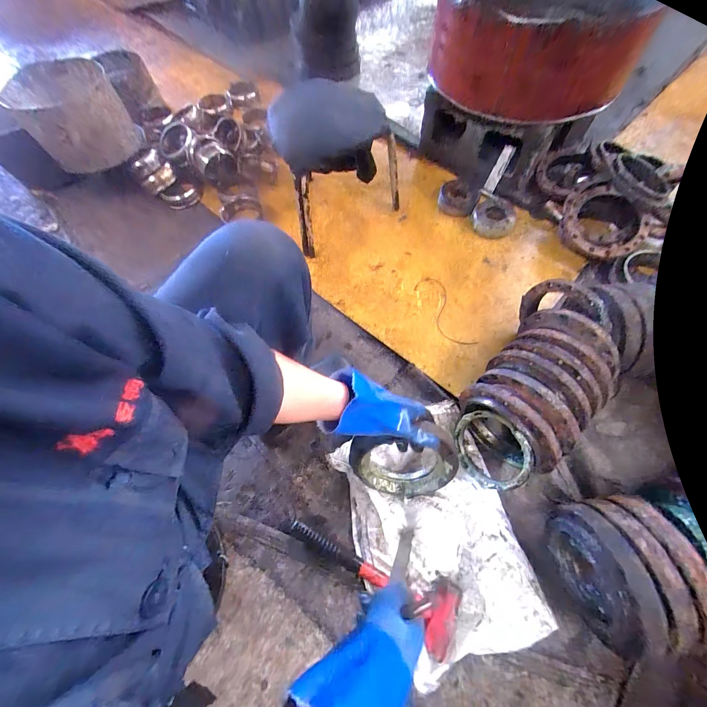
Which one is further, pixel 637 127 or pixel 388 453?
pixel 637 127

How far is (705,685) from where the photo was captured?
1.636 feet

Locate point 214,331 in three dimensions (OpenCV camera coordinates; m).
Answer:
(-0.126, -0.020, 0.279)

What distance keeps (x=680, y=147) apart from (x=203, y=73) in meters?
1.987

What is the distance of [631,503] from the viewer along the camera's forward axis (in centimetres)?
50.7

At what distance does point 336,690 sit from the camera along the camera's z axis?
0.277 metres

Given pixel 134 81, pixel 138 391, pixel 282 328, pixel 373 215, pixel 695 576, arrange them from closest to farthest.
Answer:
pixel 138 391, pixel 282 328, pixel 695 576, pixel 373 215, pixel 134 81

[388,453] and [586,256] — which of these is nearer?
[388,453]

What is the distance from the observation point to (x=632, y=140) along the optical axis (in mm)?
1089

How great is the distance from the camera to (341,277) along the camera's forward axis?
2.908 feet

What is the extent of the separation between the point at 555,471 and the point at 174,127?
1564 mm

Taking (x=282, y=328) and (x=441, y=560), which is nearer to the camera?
(x=282, y=328)

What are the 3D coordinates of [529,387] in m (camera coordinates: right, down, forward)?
(0.311, 0.060, 0.545)

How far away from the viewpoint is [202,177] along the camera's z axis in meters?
1.036

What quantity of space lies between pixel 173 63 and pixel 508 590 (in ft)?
7.956

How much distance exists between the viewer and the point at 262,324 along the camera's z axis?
360 mm

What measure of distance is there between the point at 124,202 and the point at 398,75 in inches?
44.35

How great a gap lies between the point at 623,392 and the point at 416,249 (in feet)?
2.025

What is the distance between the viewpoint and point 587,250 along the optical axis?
0.838 metres

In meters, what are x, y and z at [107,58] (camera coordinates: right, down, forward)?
(-0.979, -1.172, 1.227)

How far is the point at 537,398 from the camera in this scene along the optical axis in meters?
0.539

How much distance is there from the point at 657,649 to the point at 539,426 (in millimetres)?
310

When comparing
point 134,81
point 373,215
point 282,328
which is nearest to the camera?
point 282,328
